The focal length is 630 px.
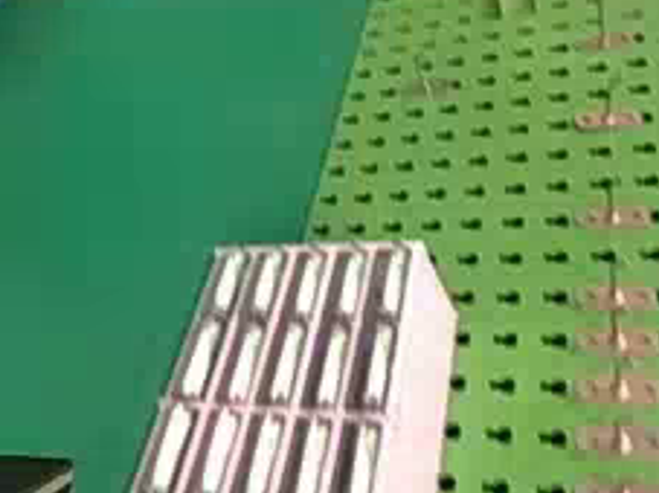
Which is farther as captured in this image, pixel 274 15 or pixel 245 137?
pixel 274 15

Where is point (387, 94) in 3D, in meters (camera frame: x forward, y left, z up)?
(0.937, -0.089, 0.230)

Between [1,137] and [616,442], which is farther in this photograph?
[616,442]

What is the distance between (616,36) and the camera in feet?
2.68

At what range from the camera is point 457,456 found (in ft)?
1.96

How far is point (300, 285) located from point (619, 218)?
0.36 meters

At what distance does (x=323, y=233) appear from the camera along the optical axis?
0.84 m

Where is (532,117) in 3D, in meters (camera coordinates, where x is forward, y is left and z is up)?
(0.795, -0.266, 0.169)

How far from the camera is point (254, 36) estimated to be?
73.7 cm

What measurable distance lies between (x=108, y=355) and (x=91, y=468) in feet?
0.29

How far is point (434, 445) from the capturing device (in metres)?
0.58

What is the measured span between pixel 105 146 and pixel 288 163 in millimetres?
300

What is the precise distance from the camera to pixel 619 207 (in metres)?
0.68

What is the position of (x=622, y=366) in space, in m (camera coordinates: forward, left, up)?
(0.581, -0.280, -0.115)

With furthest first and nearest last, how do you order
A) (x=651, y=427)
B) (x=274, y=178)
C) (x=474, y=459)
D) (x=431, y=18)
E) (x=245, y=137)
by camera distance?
(x=431, y=18) → (x=274, y=178) → (x=245, y=137) → (x=474, y=459) → (x=651, y=427)

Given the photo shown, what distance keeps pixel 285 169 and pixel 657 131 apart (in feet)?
1.49

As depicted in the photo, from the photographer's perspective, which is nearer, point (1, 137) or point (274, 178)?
point (1, 137)

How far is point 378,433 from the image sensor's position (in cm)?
48.1

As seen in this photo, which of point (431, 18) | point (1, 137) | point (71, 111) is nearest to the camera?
point (1, 137)

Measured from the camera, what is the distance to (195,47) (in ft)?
2.10

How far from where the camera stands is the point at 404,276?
546 millimetres

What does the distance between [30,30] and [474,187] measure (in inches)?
19.94

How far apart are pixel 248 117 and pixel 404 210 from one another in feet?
0.74
